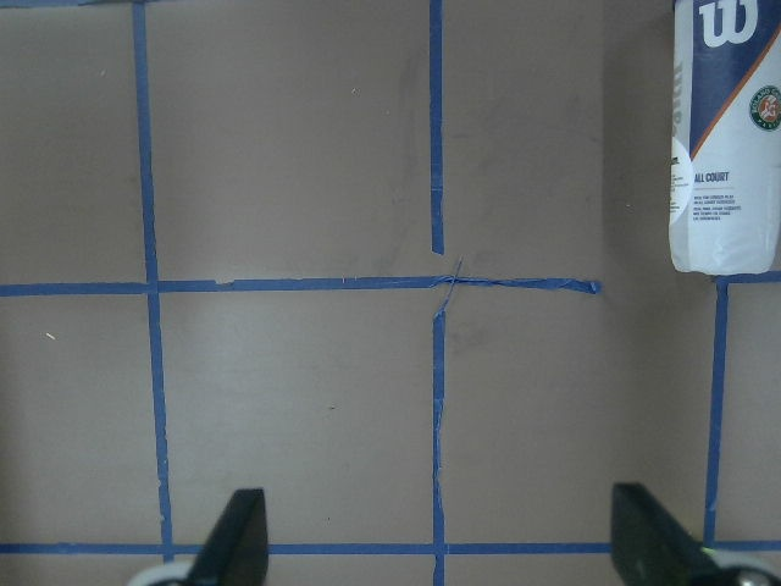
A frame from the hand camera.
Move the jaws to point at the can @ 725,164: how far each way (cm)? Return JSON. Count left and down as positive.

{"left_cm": -22, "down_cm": -13}

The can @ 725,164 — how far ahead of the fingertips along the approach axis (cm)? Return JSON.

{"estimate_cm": 26}

